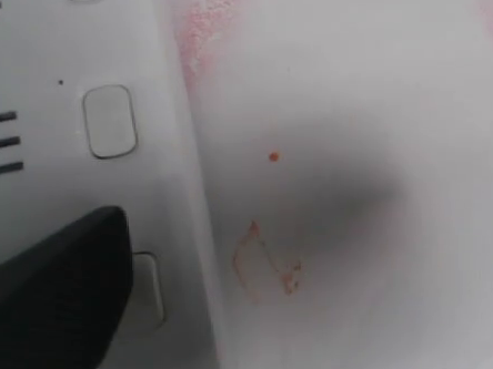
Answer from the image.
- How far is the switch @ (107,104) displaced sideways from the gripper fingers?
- It's 5.3 cm to the left.
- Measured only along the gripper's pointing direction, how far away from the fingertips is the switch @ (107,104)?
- About 3.0 cm, forward only.
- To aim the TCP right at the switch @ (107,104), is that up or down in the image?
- Camera frame says up.
